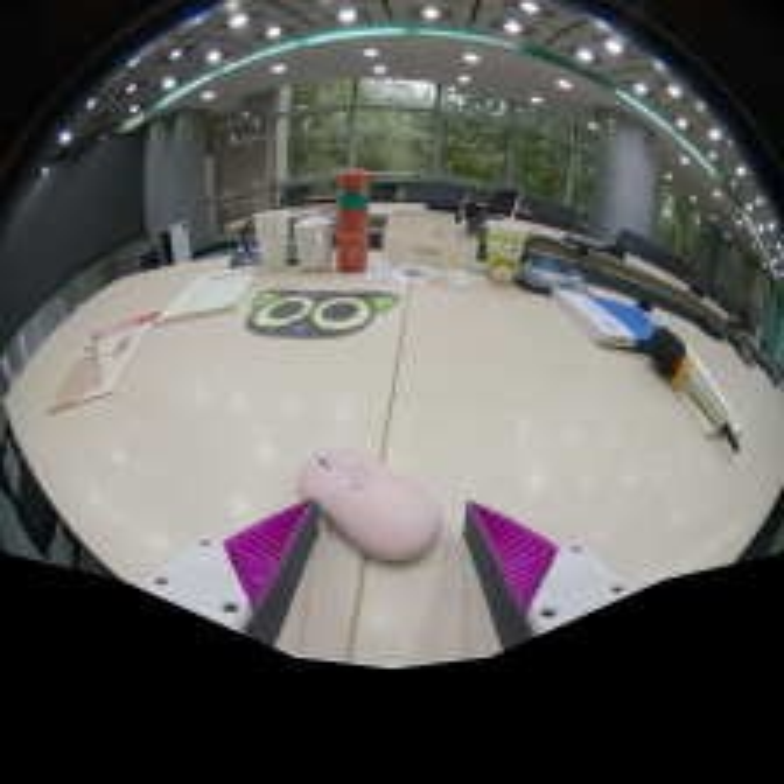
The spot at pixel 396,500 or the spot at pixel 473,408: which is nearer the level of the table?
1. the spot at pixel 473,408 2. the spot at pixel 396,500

1. the spot at pixel 473,408

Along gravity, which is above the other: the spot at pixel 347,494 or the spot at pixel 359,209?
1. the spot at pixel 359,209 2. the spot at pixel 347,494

1. the spot at pixel 359,209

